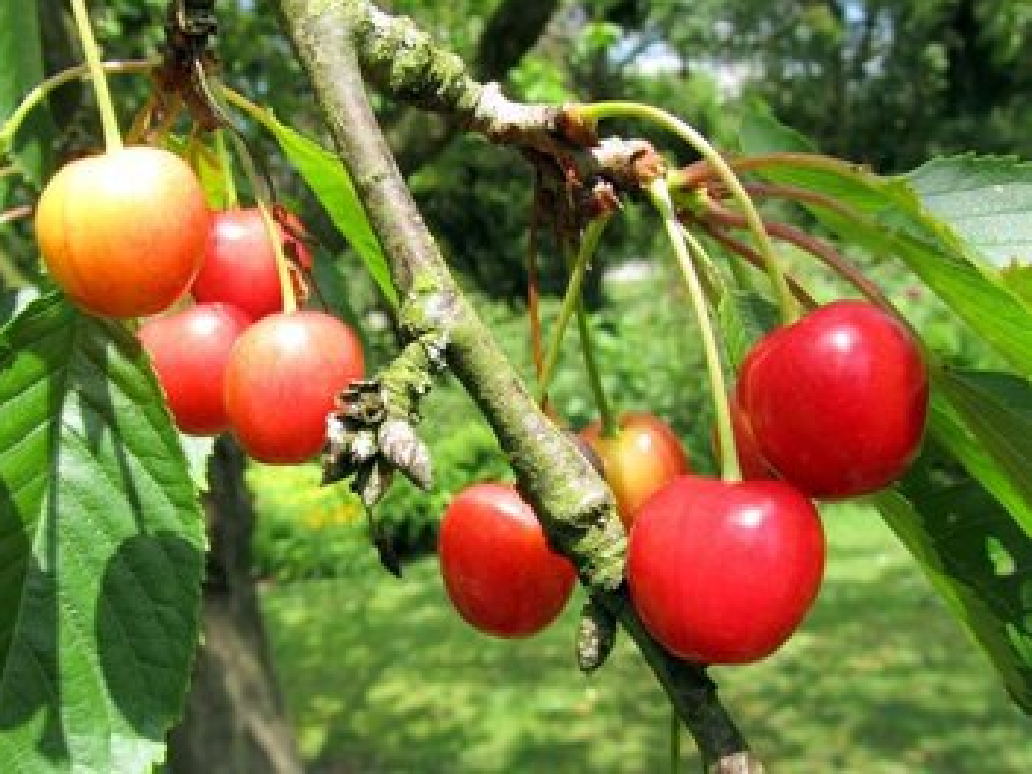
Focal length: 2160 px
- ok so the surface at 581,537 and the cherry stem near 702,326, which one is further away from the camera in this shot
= cherry stem near 702,326
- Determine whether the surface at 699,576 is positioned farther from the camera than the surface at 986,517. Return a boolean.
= false
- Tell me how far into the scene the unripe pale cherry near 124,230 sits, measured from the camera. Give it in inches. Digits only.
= 8
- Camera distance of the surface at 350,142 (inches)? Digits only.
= 8
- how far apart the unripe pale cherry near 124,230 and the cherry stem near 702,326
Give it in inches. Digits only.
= 2
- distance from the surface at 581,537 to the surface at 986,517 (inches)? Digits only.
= 3
